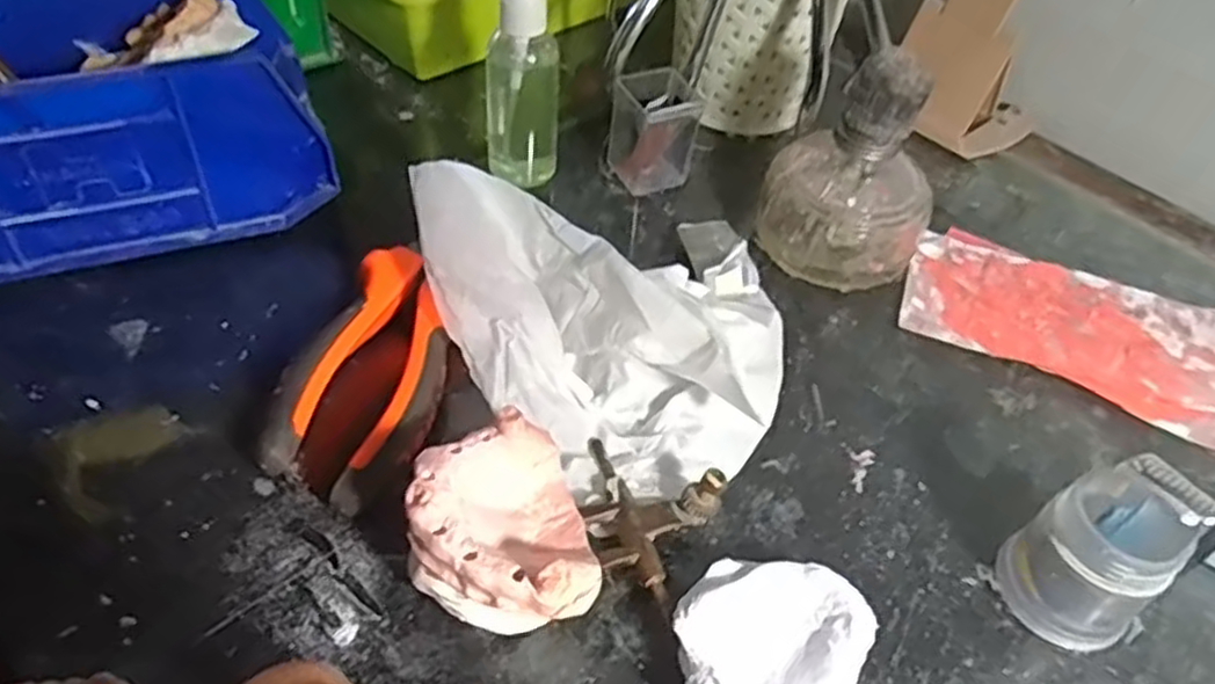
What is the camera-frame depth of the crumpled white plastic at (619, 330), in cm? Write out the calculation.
Opposite edges: (445, 330), (784, 332)
Actual size across the line of sight ≈ 13.5 cm
Size in the image = √((784 − 445)² + (332 − 330)²) = 339 px
Focal length ≈ 860 px
Depth = focal length × actual size / size in the image = 860 × 13.5 / 339 = 34.2 cm
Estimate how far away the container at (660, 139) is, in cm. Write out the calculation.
Opposite edges: (654, 68), (654, 192)
Actual size across the line of sight ≈ 6.3 cm
Size in the image = 192 − 68 = 124 px
Depth = focal length × actual size / size in the image = 860 × 6.3 / 124 = 43.7 cm
